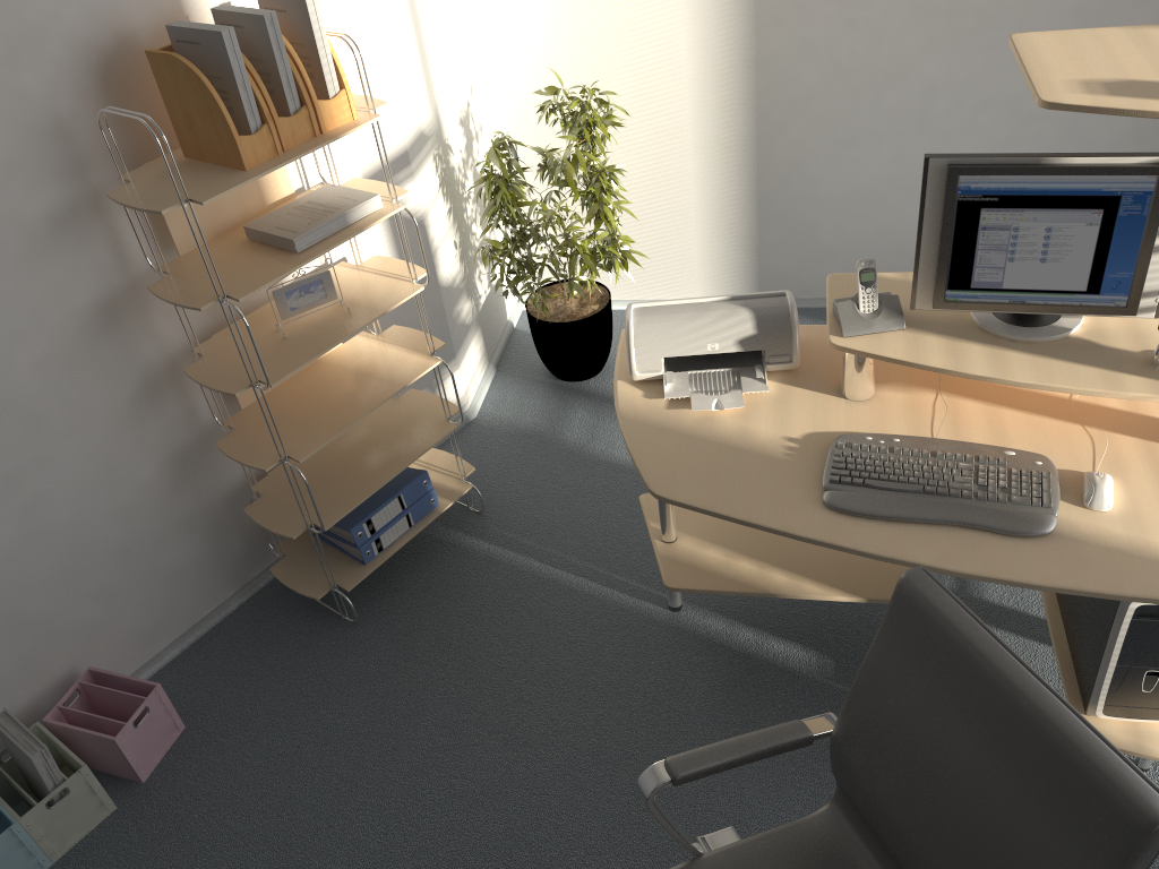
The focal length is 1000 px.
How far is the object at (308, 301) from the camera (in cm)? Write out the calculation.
Opposite edges: (271, 307), (340, 283)
True size ≈ 19.6 cm
Size in the image = √((340 − 271)² + (307 − 283)²) = 73 px
Depth = focal length × true size ÷ size in the image = 1000 × 19.6 ÷ 73 = 268.5 cm
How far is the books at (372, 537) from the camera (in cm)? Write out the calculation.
Opposite edges: (324, 540), (437, 494)
True size ≈ 38.5 cm
Size in the image = √((437 − 324)² + (540 − 494)²) = 122 px
Depth = focal length × true size ÷ size in the image = 1000 × 38.5 ÷ 122 = 315.6 cm
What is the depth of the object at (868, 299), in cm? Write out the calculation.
Opposite edges: (869, 259), (869, 334)
True size ≈ 17.8 cm
Size in the image = 334 − 259 = 75 px
Depth = focal length × true size ÷ size in the image = 1000 × 17.8 ÷ 75 = 237.3 cm
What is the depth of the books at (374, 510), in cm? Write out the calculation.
Opposite edges: (334, 542), (425, 470)
True size ≈ 36.8 cm
Size in the image = √((425 − 334)² + (542 − 470)²) = 116 px
Depth = focal length × true size ÷ size in the image = 1000 × 36.8 ÷ 116 = 317.2 cm
